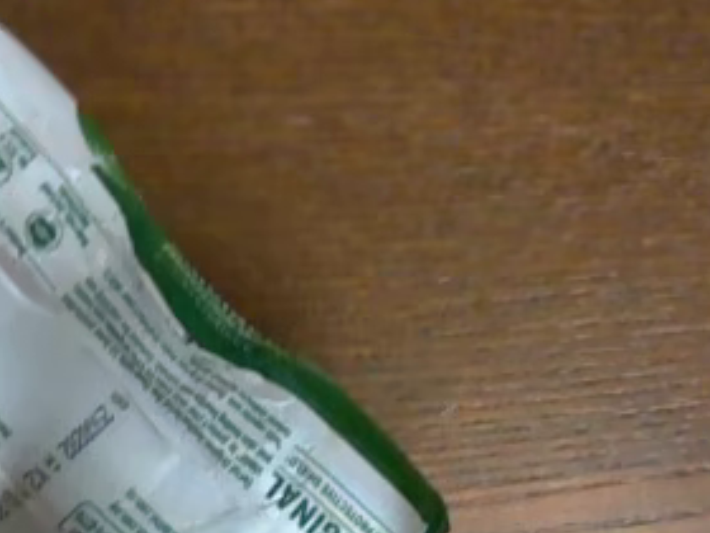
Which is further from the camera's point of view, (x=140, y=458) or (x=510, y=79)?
(x=510, y=79)

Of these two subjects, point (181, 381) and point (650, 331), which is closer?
point (181, 381)

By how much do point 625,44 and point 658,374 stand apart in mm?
54

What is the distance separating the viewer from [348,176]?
0.13 m

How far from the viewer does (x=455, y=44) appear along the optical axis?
0.13m

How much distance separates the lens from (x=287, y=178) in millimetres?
127

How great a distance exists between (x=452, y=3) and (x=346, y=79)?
0.069ft

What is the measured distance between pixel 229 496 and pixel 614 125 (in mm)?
89

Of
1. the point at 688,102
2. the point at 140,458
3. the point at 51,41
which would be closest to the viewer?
the point at 140,458

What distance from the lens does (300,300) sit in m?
0.13

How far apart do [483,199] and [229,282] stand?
0.139 feet

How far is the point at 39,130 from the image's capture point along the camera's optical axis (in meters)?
0.09

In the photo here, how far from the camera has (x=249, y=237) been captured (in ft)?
0.41

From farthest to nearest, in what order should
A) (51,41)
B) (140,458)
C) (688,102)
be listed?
(688,102) > (51,41) > (140,458)

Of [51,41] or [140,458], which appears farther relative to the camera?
[51,41]

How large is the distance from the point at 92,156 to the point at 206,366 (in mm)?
28

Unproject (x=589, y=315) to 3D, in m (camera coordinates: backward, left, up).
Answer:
(-0.137, -0.038, -0.008)

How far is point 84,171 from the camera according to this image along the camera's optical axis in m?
0.09

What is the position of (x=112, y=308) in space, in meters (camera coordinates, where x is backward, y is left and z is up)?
(-0.091, 0.027, -0.005)

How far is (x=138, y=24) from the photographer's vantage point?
123mm

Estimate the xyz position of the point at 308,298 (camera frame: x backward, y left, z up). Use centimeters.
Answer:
(-12.8, 0.7, -0.5)

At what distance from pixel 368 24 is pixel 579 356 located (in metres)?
0.06

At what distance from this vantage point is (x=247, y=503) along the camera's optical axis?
0.09 metres
